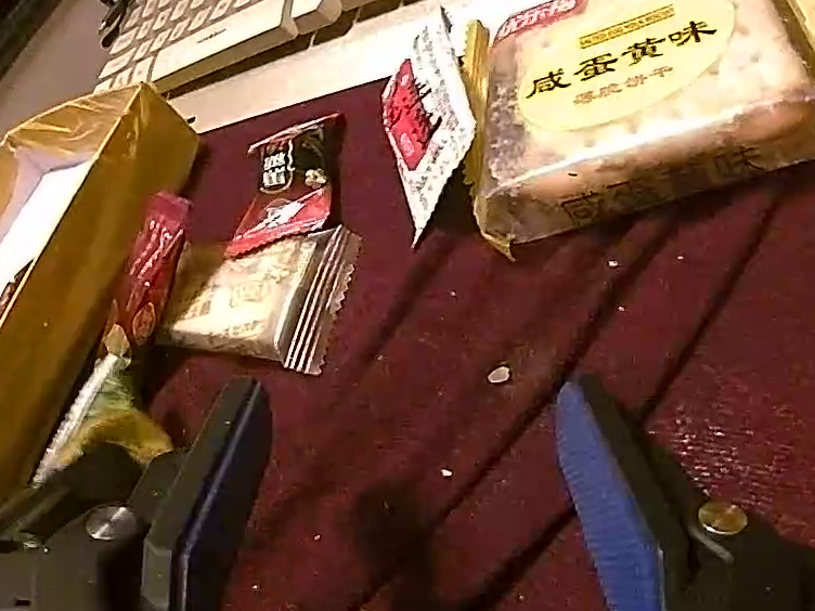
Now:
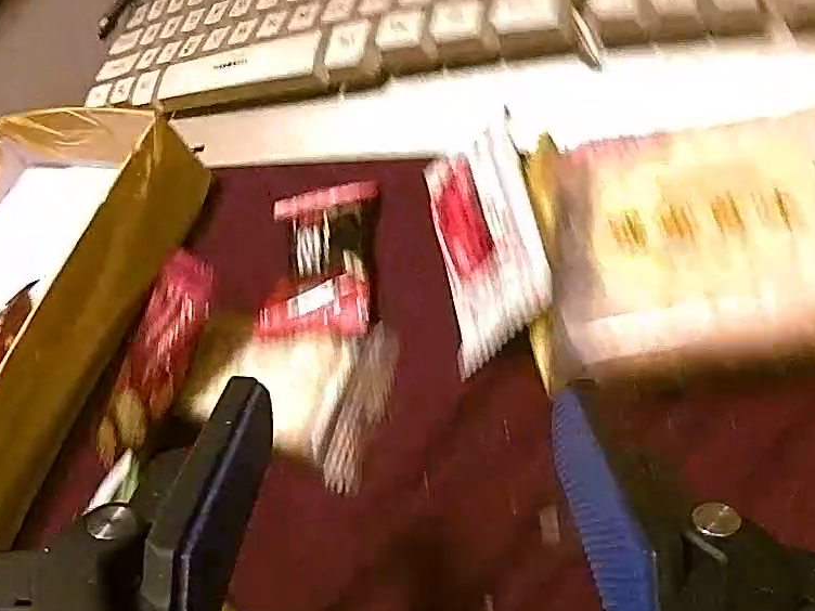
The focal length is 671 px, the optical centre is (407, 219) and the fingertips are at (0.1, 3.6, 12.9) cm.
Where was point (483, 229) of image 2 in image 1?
[423, 114]
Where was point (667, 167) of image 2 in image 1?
[585, 21]
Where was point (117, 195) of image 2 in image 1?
[107, 156]
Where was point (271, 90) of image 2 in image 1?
[248, 52]
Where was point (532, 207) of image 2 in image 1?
[464, 82]
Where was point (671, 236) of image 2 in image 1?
[591, 79]
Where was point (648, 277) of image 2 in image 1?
[572, 120]
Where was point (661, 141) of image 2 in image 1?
out of view
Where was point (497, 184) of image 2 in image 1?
[432, 71]
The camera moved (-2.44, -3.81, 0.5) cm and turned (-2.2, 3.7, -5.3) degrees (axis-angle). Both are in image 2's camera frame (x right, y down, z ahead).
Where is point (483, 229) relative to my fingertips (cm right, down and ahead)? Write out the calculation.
In image 1: (423, 114)
Lens distortion: small
Without the rotation = (423, 114) rotated by (2.2, -3.7, 5.3) degrees = (391, 87)
Disparity in y = 87 − 229 = -142 px
Pixels from centre = 87 − 219 = -132 px
Depth = (focal length × move down − pixels from centre × move ahead) / disparity = (671 × (-3.81) − (-132) × 0.5) / (-142) = (-2556.51 − (-66)) / (-142) = -2490.51 / (-142) = 17.5 cm
Right of the camera = (x − centre x) × depth / focal length = (483 − 407) × 17.5 / 671 = 2.0 cm
Down from the camera = (y − centre y) × depth / focal length = (229 − 219) × 17.5 / 671 = 0.3 cm
Offset = (right, down, depth) − fingertips = (2.0, 0.3, 17.5) − (0.1, 3.6, 12.9) = (1.9, -3.3, 4.6) cm
Between the fingers? no
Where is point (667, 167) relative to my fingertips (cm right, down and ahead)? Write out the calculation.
In image 1: (585, 21)
Lens distortion: small
Without the rotation = (585, 21) rotated by (2.2, -3.7, 5.3) degrees = (560, 11)
Disparity in y = 11 − 167 = -156 px
Pixels from centre = 11 − 219 = -208 px
Depth = (focal length × move down − pixels from centre × move ahead) / disparity = (671 × (-3.81) − (-208) × 0.5) / (-156) = (-2556.51 − (-104)) / (-156) = -2452.51 / (-156) = 15.7 cm
Right of the camera ≈ 6.5 cm
Down from the camera ≈ -1.3 cm
Offset = (right, down, depth) − fingertips = (6.5, -1.3, 15.7) − (0.1, 3.6, 12.9) = (6.4, -4.9, 2.8) cm
Between the fingers? no
